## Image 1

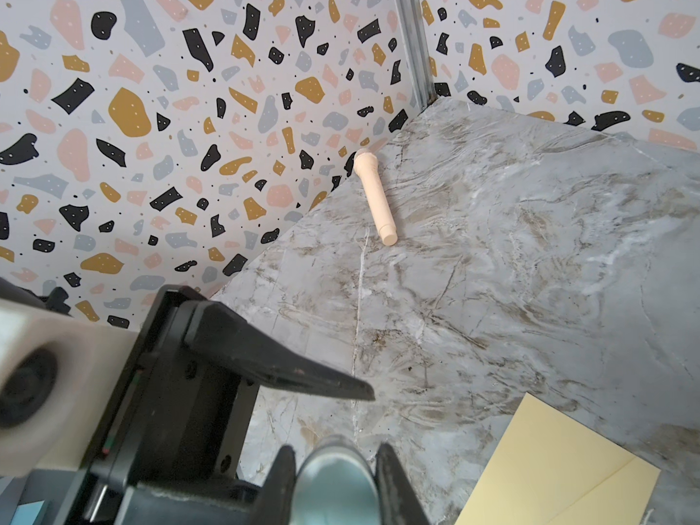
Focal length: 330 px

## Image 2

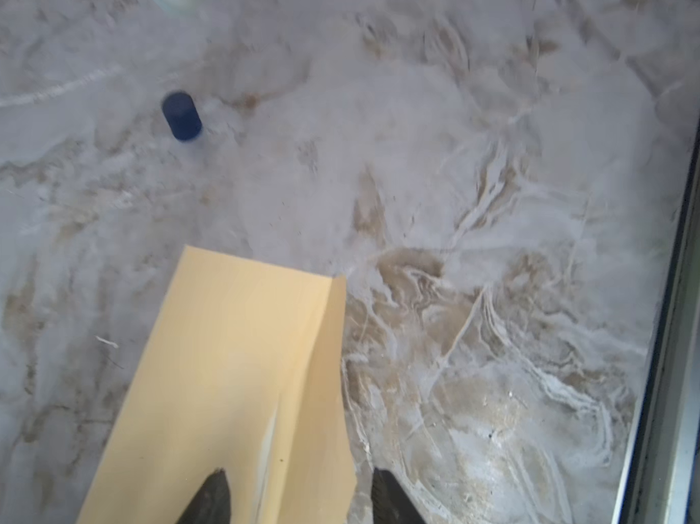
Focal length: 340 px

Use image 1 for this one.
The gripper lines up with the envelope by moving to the right.
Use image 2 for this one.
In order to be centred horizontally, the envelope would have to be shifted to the right.
